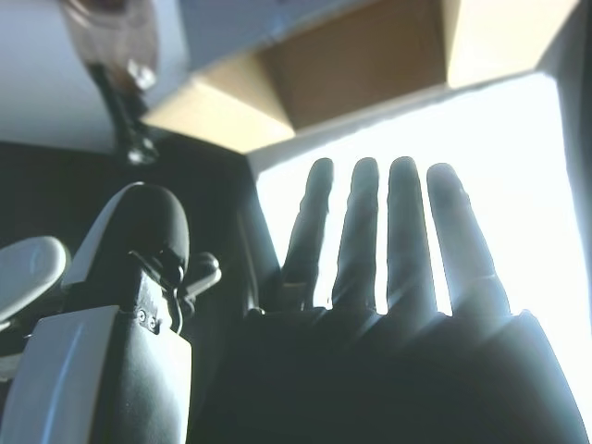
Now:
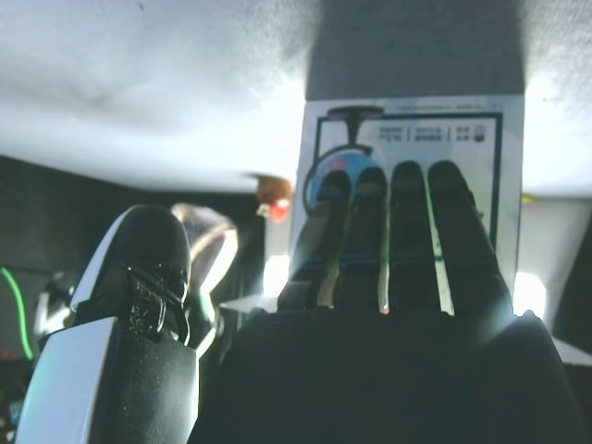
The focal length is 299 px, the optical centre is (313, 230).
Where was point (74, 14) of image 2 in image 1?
out of view
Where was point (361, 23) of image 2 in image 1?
out of view
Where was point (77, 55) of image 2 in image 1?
out of view
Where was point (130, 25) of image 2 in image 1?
out of view
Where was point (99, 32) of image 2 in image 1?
out of view
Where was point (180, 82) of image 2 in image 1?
out of view
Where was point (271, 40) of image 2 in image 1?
out of view
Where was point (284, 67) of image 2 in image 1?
out of view
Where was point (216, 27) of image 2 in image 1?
out of view
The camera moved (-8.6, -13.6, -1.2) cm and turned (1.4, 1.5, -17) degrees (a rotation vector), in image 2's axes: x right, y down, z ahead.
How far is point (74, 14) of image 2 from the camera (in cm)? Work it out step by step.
In image 1: out of view, so can't triangulate
Depth ≈ 16.2 cm
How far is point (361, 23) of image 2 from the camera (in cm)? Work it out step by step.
In image 1: out of view, so can't triangulate
Depth ≈ 14.3 cm
